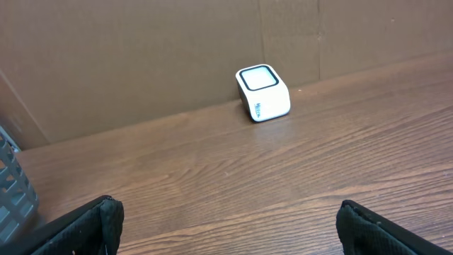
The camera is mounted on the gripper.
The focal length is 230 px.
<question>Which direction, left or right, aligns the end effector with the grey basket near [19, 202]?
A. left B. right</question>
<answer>A.</answer>
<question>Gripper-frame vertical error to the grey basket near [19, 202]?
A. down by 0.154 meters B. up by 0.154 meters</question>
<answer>A.</answer>
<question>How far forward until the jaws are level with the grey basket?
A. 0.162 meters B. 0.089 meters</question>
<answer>A.</answer>
